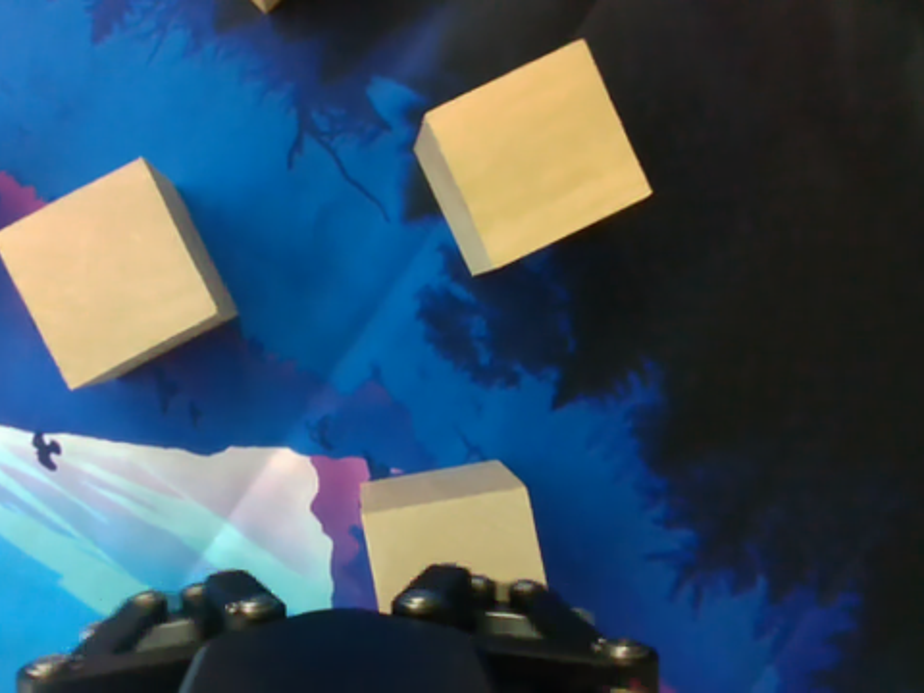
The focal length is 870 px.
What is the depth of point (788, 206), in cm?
35.2
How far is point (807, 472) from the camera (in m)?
0.36
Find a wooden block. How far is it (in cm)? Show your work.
Position in the image: (449, 516)
Endpoints: (369, 548), (531, 516)
Apparent size = √((531 − 369)² + (548 − 516)²) = 165 px
Actual size ≈ 5.6 cm
Depth = focal length × actual size / apparent size = 870 × 5.6 / 165 = 29.5 cm
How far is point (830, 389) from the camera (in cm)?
35.4
